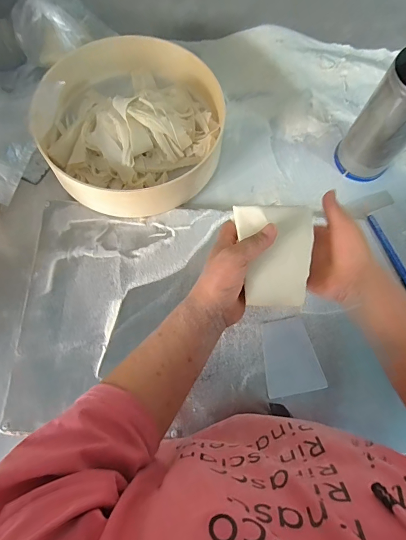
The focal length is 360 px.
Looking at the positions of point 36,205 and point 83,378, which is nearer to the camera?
point 83,378

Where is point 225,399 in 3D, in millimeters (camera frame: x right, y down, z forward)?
(32, 182, 501)

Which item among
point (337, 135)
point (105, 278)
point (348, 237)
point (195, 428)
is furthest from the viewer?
point (337, 135)

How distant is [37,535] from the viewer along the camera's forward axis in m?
0.204

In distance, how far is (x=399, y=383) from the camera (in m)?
0.358

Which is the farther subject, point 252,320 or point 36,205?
point 36,205

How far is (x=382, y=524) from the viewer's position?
21.2cm

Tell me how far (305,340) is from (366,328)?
0.152 m

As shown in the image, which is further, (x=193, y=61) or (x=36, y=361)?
(x=193, y=61)

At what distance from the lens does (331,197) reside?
409 millimetres

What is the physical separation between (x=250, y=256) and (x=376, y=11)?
1.872ft

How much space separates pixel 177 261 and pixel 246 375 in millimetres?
198

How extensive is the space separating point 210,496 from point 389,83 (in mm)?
502

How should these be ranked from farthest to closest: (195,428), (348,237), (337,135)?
(337,135) → (195,428) → (348,237)

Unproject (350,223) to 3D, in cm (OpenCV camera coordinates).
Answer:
(16.3, -5.2, 39.6)

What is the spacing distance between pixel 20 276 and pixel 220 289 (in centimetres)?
35.7

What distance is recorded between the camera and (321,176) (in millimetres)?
617

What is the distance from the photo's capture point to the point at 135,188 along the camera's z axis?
0.557m

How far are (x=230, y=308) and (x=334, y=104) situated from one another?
1.649 ft

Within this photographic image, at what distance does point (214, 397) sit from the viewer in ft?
1.644

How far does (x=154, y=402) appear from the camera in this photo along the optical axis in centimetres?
31.9

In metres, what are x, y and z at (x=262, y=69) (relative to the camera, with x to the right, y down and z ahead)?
(0.107, -0.364, 0.647)

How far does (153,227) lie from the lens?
0.568 m
